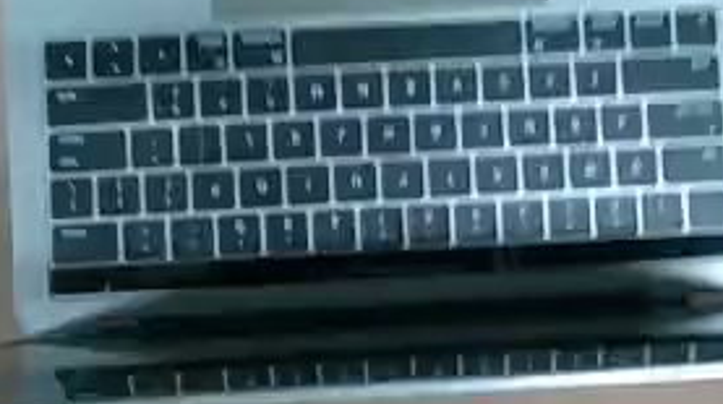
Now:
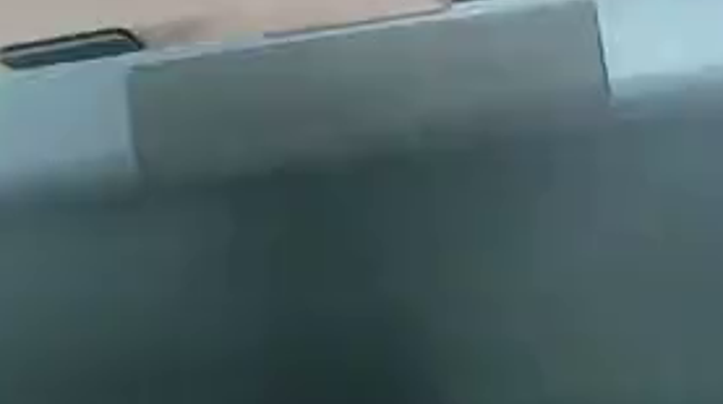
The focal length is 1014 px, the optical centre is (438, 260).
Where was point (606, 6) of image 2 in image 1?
out of view
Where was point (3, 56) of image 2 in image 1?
out of view
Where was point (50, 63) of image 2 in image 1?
out of view
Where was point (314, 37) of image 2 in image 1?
out of view
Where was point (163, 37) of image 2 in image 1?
out of view
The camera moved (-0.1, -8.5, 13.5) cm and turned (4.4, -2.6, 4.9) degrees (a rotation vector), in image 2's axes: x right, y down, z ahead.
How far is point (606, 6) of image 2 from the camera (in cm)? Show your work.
In image 1: out of view, so can't triangulate
Estimated depth ≈ 28.4 cm
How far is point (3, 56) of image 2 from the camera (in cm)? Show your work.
In image 1: out of view, so can't triangulate
Estimated depth ≈ 29.2 cm
